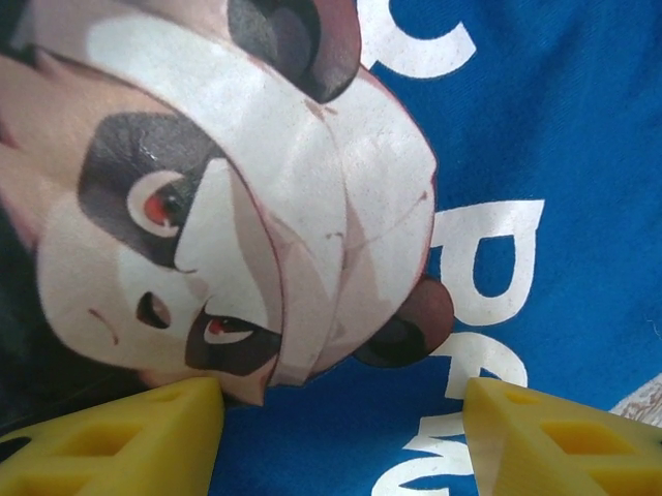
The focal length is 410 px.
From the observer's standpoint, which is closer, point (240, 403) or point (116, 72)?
point (116, 72)

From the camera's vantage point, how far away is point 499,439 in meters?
0.074

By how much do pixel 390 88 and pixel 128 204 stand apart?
0.177 feet

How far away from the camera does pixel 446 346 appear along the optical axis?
0.099 m

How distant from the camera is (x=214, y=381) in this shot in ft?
0.291

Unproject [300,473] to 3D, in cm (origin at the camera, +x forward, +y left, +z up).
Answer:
(9.9, 0.9, -5.5)

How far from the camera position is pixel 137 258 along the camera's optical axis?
0.074 m

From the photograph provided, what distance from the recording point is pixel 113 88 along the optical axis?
0.066m

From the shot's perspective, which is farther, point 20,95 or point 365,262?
point 365,262

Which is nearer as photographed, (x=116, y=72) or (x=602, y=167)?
(x=116, y=72)

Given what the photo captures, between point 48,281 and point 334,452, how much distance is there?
73mm

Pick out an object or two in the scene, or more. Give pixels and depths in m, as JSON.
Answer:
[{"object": "shirt", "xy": [560, 124], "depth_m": 0.089}]

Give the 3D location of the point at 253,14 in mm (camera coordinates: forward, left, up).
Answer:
(69, 14, 40)

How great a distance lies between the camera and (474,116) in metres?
0.085

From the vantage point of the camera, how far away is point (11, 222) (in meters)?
0.067

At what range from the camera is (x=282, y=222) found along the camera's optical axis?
7.7cm

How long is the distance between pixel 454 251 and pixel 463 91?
0.035 m

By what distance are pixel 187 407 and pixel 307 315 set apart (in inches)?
1.13
